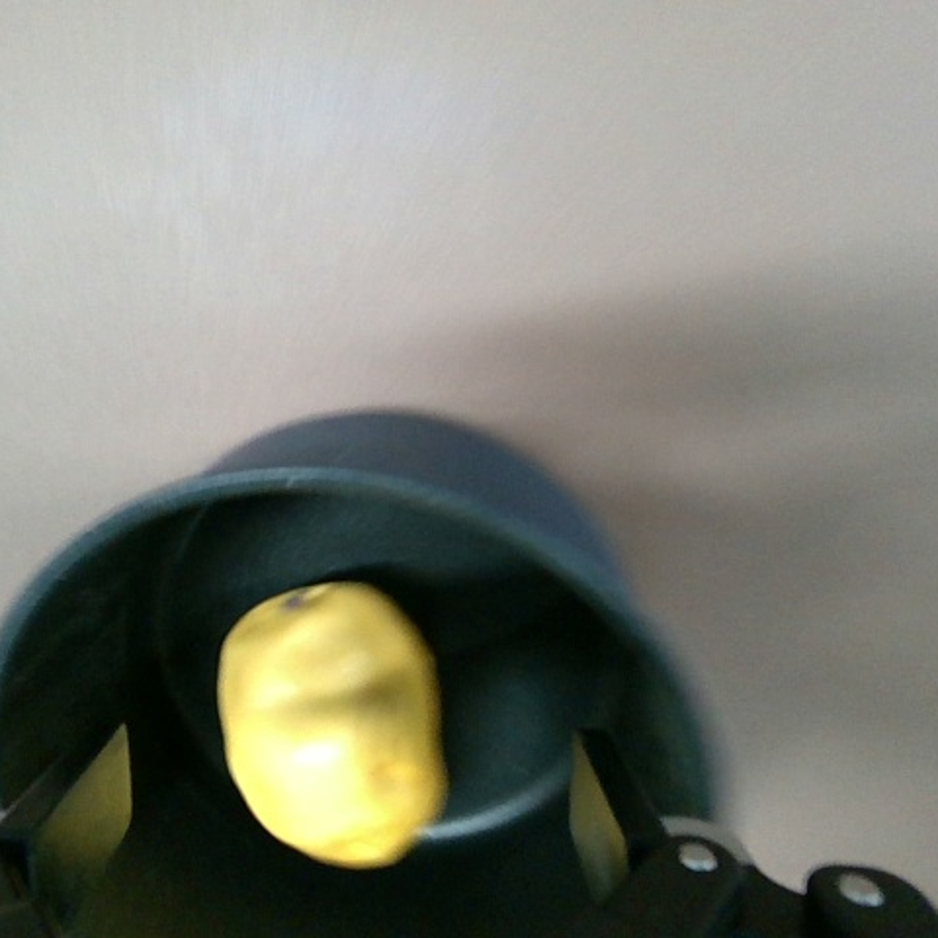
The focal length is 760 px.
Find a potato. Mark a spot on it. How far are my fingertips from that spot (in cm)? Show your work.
Where the fingertips would meet: pixel (357, 747), depth ≈ 16.4 cm
Potato: pixel (333, 720), depth ≈ 19.0 cm
Forward = object depth - fingertip depth = 19.0 - 16.4 = 2.6 cm
Right of the fingertips ≈ -0.8 cm
Down from the fingertips ≈ 0.3 cm
Distance = √(forward² + right² + down²) = √(2.6² + (-0.8)² + 0.3²) = 2.7 cm
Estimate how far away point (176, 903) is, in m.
0.220
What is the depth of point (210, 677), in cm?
25.7
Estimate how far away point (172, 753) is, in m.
0.255
